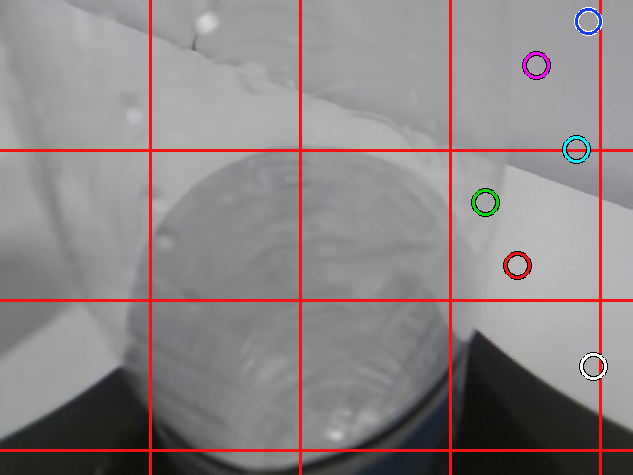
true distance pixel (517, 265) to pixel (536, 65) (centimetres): 13.7
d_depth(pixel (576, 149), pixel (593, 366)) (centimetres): 11.2
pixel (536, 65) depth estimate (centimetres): 31.2
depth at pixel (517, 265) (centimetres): 26.0
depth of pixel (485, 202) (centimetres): 30.1
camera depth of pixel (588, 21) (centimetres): 28.2
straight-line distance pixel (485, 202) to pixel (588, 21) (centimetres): 11.8
